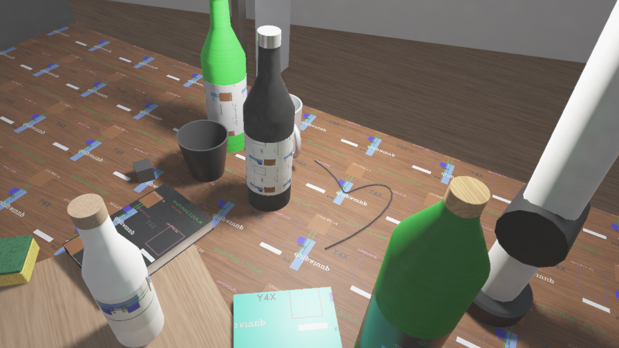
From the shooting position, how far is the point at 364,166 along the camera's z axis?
0.79m

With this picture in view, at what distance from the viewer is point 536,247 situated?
452 mm

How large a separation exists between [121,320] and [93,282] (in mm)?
74

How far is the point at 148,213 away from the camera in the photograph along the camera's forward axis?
0.63 meters

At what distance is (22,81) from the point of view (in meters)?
0.92

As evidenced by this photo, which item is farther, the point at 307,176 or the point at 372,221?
the point at 307,176

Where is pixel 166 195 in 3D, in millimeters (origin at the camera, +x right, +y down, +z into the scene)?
(-236, 36, 661)

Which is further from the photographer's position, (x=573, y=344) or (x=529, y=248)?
(x=573, y=344)

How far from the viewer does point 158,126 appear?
0.83 m

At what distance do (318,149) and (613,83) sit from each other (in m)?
0.53

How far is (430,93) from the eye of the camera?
2.78 m

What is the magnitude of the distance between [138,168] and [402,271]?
0.53 metres

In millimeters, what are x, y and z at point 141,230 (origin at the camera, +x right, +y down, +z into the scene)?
(-253, 86, 606)

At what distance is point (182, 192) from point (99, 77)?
1.497 feet

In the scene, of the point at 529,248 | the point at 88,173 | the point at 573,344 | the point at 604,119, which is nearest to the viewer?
the point at 604,119

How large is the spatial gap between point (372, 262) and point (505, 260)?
19.2 cm

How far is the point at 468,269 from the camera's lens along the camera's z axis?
32.1cm

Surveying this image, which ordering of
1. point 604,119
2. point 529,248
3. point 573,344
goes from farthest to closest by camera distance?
point 573,344, point 529,248, point 604,119

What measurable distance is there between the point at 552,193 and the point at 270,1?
2.27m

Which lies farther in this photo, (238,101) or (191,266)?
(238,101)

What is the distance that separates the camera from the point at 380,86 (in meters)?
2.80

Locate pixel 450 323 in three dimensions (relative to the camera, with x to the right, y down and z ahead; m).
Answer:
(0.127, 0.135, 0.363)

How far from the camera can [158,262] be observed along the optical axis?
58.0 centimetres
